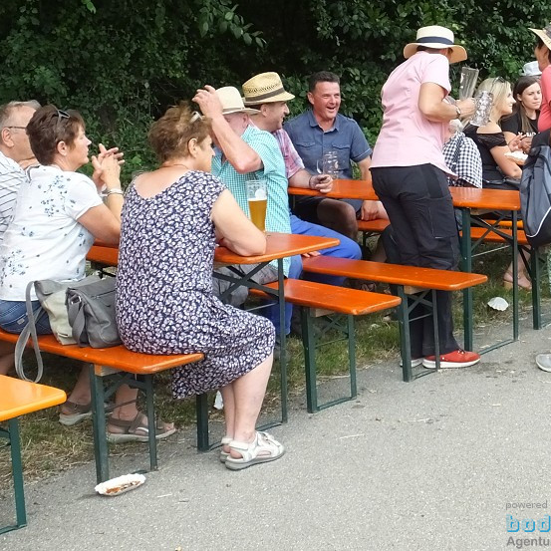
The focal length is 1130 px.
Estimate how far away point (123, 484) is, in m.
4.18
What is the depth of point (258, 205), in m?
5.17
